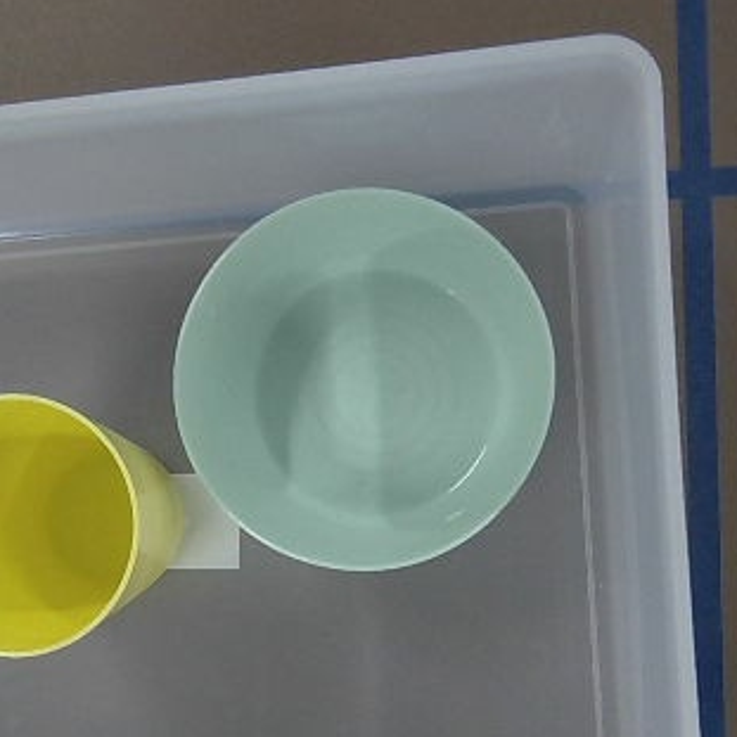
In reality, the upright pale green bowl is 12 centimetres wide.
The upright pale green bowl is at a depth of 38 centimetres.
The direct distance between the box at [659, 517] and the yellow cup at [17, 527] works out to 21 centimetres.
